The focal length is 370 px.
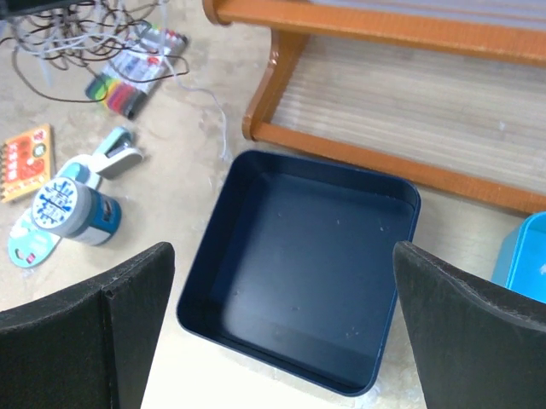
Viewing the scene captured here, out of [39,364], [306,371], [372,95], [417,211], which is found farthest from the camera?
[372,95]

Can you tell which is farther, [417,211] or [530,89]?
[530,89]

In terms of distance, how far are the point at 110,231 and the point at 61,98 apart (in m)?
0.261

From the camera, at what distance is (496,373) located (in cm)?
7.4

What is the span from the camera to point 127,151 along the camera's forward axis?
46.2cm

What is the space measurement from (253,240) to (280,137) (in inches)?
4.57

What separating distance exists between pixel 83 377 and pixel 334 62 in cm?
43.2

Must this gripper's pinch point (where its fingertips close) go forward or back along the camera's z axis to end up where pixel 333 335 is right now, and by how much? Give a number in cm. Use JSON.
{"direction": "forward", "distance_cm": 19.5}

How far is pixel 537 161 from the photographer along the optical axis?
34.1 cm

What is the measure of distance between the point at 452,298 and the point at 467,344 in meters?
0.012

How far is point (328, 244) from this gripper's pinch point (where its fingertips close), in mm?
232

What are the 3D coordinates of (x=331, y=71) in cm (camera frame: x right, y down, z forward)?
(7.0, -15.9, 44.2)

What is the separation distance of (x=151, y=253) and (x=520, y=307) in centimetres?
10.8

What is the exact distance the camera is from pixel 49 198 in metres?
0.415

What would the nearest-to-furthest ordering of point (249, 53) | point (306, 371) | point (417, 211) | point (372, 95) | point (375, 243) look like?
point (417, 211), point (306, 371), point (375, 243), point (372, 95), point (249, 53)

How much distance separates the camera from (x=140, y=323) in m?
0.116

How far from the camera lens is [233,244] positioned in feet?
1.330

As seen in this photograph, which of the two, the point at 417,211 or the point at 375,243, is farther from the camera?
the point at 375,243

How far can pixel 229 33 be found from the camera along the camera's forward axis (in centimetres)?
51.5

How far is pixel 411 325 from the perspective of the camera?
0.125 metres

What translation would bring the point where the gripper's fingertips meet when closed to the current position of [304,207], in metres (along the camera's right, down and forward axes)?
(0.029, -0.014, 0.246)

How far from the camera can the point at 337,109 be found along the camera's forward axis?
1.386 ft

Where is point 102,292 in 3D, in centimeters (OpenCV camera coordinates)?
(-4.2, 2.2, 9.3)

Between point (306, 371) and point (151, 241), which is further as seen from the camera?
point (151, 241)

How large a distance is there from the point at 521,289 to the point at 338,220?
17.4 cm

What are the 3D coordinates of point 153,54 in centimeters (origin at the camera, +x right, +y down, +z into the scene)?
(-16.5, -20.8, 52.3)

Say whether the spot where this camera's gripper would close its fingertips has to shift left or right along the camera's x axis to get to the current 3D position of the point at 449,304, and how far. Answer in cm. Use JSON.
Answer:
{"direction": "right", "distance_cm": 4.3}
